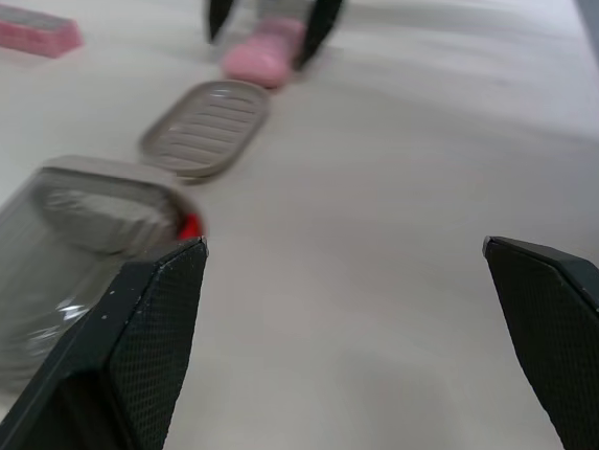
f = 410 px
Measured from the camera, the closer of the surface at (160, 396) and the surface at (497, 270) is the surface at (160, 396).
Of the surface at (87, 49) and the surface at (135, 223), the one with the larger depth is the surface at (87, 49).
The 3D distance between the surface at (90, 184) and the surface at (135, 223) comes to 2.7 cm.
